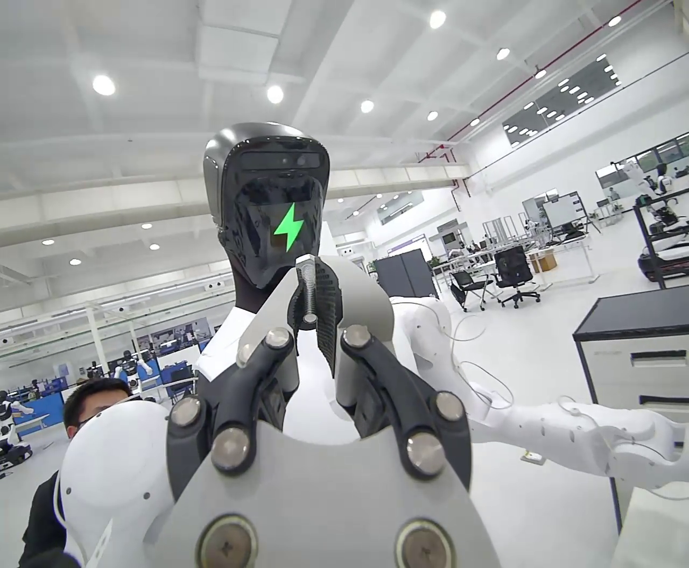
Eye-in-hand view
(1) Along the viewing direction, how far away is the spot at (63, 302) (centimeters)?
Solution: 519.9 centimeters
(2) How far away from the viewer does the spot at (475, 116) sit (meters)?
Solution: 6.343 meters
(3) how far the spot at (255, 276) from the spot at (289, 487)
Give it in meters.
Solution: 0.329 meters
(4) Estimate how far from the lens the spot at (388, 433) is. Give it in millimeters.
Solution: 63 millimeters
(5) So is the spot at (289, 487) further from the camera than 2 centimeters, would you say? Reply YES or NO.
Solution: YES
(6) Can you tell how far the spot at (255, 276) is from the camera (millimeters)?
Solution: 364 millimeters
